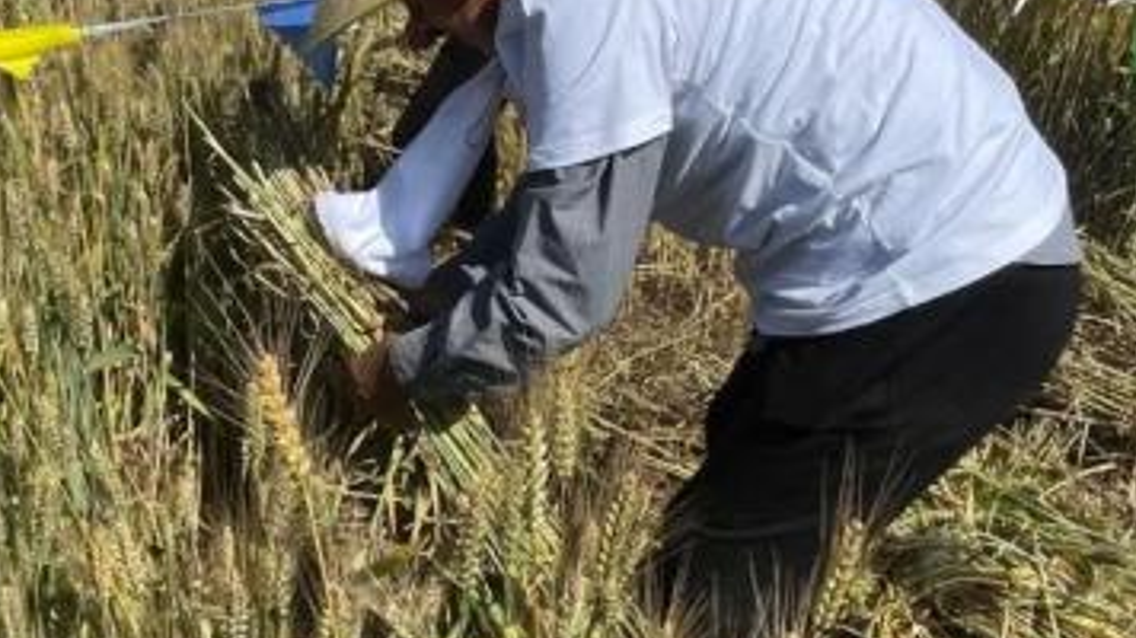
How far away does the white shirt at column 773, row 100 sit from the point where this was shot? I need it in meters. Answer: 1.75 meters
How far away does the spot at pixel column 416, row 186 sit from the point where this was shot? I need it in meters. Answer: 1.91 meters
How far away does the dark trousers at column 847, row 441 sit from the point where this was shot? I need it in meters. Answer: 1.86 meters
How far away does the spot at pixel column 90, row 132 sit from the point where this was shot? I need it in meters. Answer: 2.49 meters
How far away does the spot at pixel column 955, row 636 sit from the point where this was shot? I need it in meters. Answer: 2.15 meters
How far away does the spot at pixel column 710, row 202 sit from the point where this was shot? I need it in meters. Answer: 1.85 meters
